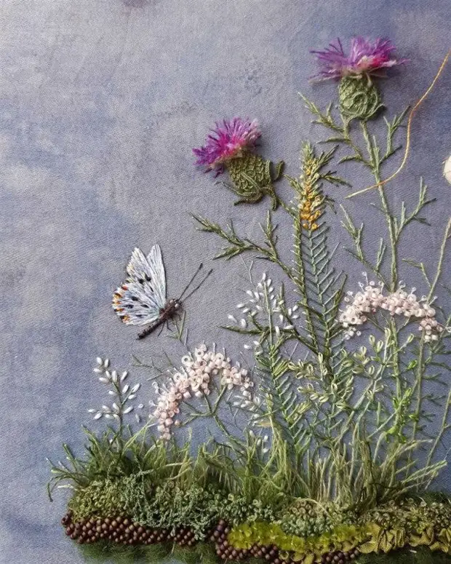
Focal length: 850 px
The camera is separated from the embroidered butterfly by 26.7 cm.
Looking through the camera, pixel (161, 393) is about 26.6 cm away.
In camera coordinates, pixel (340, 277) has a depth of 26.2 cm.
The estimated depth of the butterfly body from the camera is 26.6 cm.
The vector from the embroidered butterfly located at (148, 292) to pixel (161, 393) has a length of 3.2 cm.
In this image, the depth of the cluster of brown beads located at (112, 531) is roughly 25.4 cm.
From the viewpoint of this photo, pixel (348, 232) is 26.3 cm away.
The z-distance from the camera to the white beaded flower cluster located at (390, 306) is 25.7 cm.
